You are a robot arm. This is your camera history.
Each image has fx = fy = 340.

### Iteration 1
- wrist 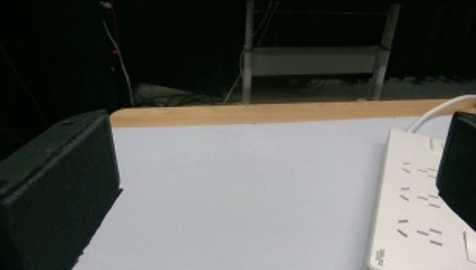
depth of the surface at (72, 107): 1.5 m.
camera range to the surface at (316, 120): 0.5 m.
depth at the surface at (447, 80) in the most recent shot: 2.4 m.
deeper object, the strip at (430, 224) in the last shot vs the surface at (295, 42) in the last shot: The surface at (295, 42) in the last shot.

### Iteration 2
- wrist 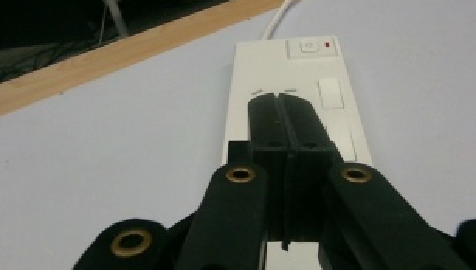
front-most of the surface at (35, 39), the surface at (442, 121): The surface at (442, 121).

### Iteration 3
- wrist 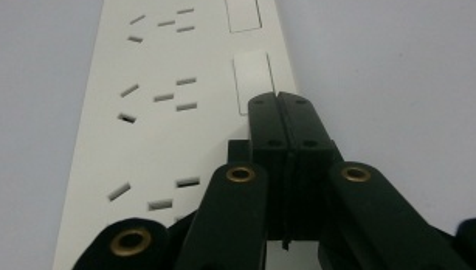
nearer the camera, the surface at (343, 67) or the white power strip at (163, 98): The white power strip at (163, 98).

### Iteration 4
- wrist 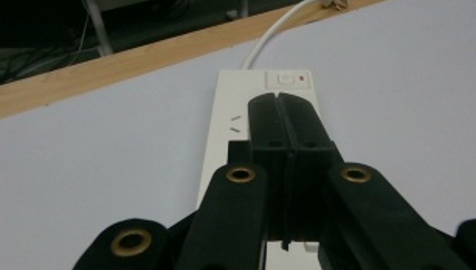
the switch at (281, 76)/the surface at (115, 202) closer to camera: The surface at (115, 202).
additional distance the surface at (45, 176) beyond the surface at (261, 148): 0.2 m.
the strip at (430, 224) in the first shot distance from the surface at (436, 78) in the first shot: 2.5 m.
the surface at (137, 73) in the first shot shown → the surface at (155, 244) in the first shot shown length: 2.0 m.
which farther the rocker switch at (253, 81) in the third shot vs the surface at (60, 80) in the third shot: The surface at (60, 80) in the third shot.
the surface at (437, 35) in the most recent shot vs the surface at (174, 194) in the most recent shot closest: The surface at (174, 194) in the most recent shot.
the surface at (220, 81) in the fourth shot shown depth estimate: 0.3 m.
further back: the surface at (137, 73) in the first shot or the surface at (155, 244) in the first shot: The surface at (137, 73) in the first shot.
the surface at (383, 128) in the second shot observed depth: 0.2 m.
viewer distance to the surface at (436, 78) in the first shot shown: 2.4 m.
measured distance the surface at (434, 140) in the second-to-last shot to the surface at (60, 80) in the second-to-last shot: 0.2 m.
